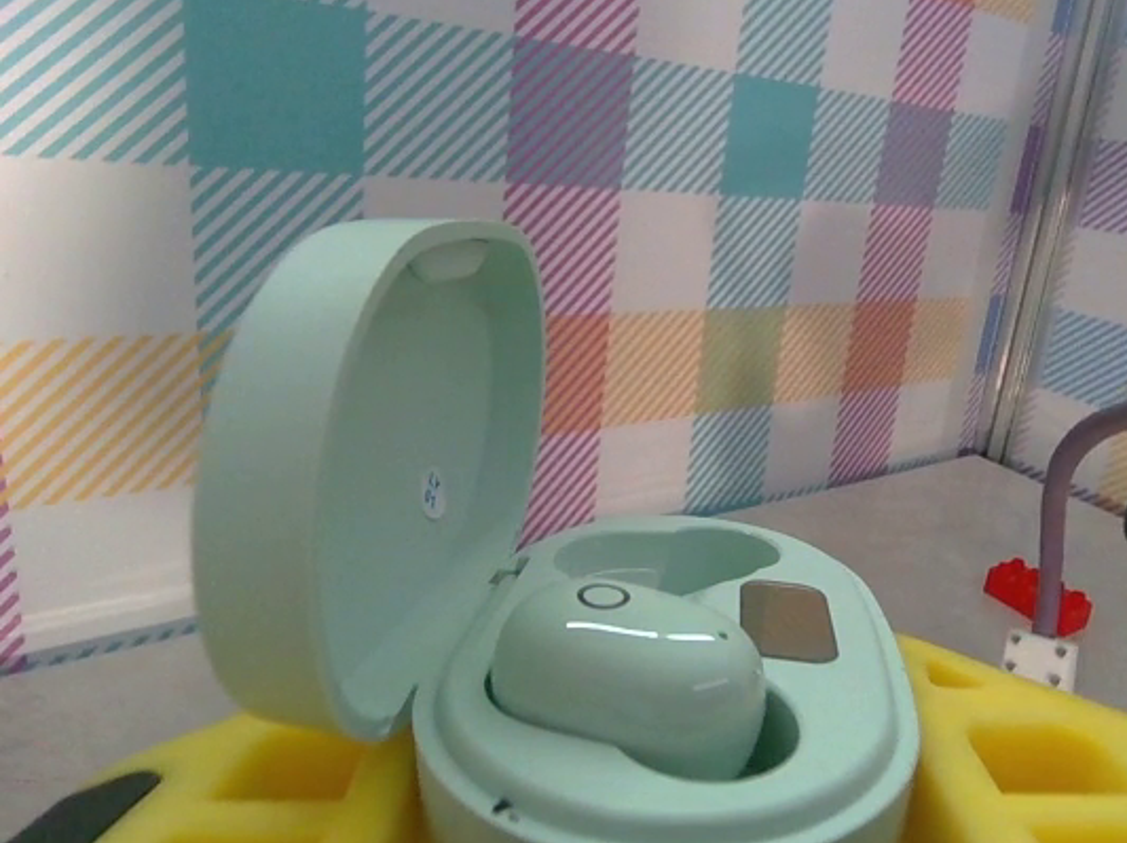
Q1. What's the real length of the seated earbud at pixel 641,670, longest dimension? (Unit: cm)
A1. close to 2.1 centimeters

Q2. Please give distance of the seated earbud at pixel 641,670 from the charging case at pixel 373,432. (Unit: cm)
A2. Approximately 3.2 centimeters.

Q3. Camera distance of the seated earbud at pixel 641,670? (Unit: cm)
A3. The depth is 5.8 centimeters.

